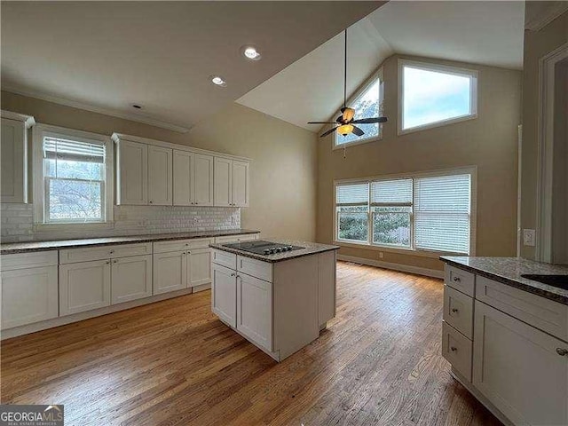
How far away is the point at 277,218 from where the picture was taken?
5.93 m

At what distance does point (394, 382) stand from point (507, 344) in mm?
833

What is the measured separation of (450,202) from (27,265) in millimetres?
6174

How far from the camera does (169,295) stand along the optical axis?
353cm

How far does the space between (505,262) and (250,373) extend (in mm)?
2137

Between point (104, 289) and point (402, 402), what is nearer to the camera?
point (402, 402)

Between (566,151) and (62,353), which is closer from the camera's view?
(566,151)

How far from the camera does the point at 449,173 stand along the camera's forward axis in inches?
178

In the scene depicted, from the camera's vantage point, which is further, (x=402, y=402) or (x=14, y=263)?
(x=14, y=263)

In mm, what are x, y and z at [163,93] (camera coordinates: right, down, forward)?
(-1486, -1475, 2973)

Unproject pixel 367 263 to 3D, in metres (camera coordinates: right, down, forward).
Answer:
(1.99, 1.19, 5.71)

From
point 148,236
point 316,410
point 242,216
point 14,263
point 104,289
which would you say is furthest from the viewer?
point 242,216

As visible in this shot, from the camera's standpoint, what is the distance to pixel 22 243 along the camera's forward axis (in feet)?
9.05

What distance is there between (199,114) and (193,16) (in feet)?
6.37

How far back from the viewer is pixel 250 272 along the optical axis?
2.21m

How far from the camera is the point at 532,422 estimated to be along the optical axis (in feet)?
4.03

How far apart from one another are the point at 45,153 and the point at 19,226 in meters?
0.95

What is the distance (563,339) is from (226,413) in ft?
6.08

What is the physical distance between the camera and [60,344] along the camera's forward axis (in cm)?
233

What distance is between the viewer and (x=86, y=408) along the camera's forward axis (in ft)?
5.17

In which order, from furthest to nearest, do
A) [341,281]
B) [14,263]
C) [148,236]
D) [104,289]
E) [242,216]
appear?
1. [242,216]
2. [341,281]
3. [148,236]
4. [104,289]
5. [14,263]

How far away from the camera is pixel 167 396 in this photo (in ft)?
5.52

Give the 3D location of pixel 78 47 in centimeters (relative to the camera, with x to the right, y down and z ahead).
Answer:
(-181, -146, 212)
